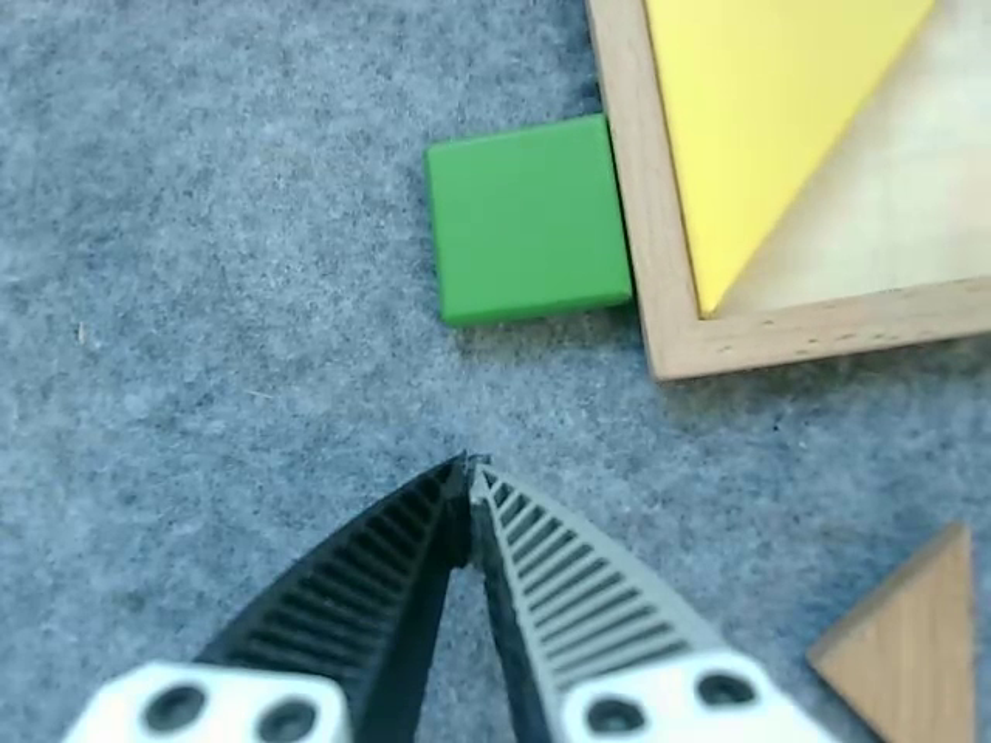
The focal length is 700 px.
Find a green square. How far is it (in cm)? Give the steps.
Position in the image: (527, 217)
Endpoints: (432, 235), (617, 207)
Size in pixels = √((617 - 432)² + (235 - 207)²) = 187 px
Real size ≈ 3.3 cm
Depth = focal length × real size / size in pixels = 700 × 3.3 / 187 = 12.4 cm
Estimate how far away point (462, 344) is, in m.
0.13
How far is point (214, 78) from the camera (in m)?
0.14
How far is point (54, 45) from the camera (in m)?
0.15
